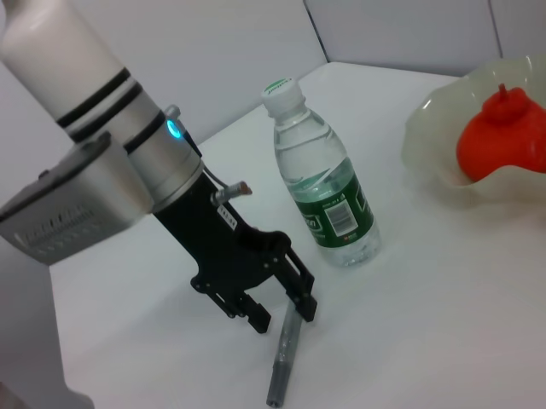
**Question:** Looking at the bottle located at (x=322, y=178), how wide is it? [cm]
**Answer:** Probably around 5.8 cm.

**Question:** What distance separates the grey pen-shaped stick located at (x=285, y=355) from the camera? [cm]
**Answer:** I'd estimate 41.4 cm.

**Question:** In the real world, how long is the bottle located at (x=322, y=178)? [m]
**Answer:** Best guess, 0.182 m.

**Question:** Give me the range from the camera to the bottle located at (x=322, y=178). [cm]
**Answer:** Its depth is about 42.8 cm.

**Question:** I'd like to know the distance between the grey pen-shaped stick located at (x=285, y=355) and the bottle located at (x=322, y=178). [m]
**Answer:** They're about 0.147 m apart.

